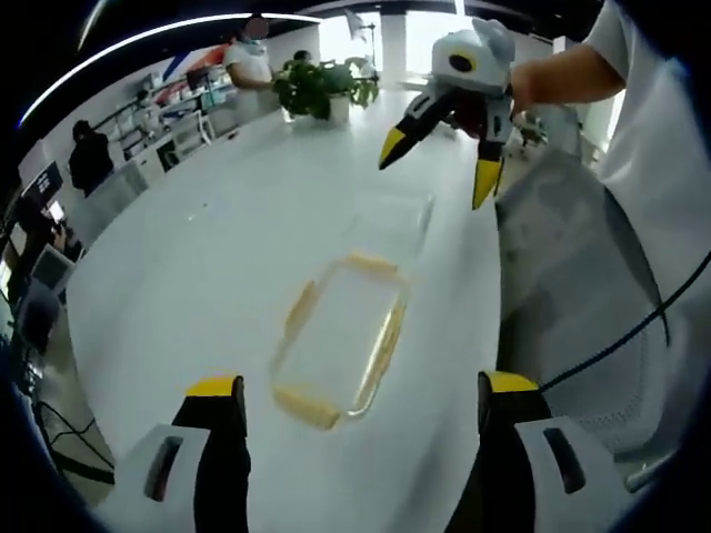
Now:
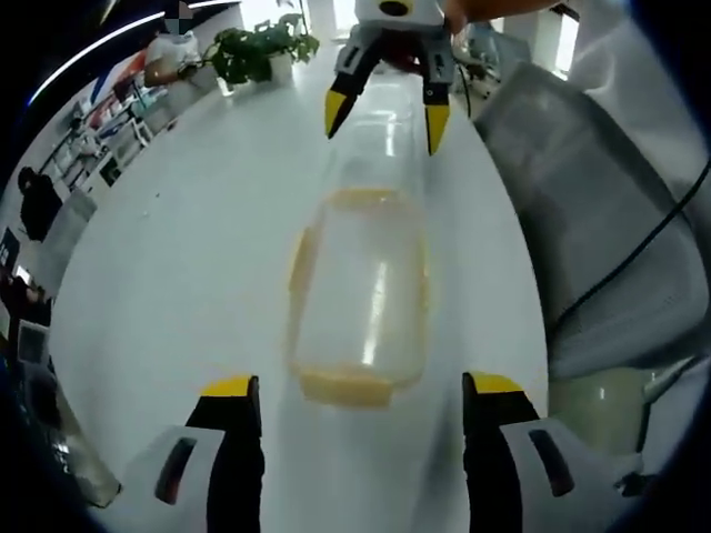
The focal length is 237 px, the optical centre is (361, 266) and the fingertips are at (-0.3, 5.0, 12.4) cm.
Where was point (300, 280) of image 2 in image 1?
[296, 319]
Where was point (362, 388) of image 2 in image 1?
[318, 412]
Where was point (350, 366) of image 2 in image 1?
[314, 394]
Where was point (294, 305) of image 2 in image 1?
[287, 338]
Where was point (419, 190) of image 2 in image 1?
[417, 270]
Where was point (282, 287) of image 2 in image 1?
[282, 320]
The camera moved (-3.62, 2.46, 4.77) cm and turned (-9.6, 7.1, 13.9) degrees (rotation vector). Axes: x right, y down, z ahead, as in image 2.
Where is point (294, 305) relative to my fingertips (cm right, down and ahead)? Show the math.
Same point in image 1: (287, 338)
Lens distortion: too large to triangulate
Estimated depth ≈ 19.0 cm
Right of the camera ≈ -5.6 cm
Down from the camera ≈ 3.3 cm
Offset = (right, down, depth) - fingertips = (-5.6, 3.3, 19.0) - (-0.3, 5.0, 12.4) = (-5.3, -1.7, 6.6) cm
Between the fingers? no
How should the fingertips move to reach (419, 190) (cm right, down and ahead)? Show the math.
Same point in image 1: (417, 270)
Lens distortion: small
Corrected for the turn = (417, 270) rotated by (9.6, -7.1, -13.9) degrees = (382, 221)
Shift in x = 382 - 419 = -37 px
Pixels from centre = 382 - 361 = 21 px
Depth = (focal length · move right - pixels from centre · move ahead) / shift = (237 · (-3.62) - 21 · 4.77) / (-37) = (-857.94 - 100.17) / (-37) = -958.11 / (-37) = 25.9 cm
Right of the camera ≈ 6.7 cm
Down from the camera ≈ -8.9 cm
Offset = (right, down, depth) - fingertips = (6.7, -8.9, 25.9) - (-0.3, 5.0, 12.4) = (7.0, -13.9, 13.5) cm
Between the fingers? no
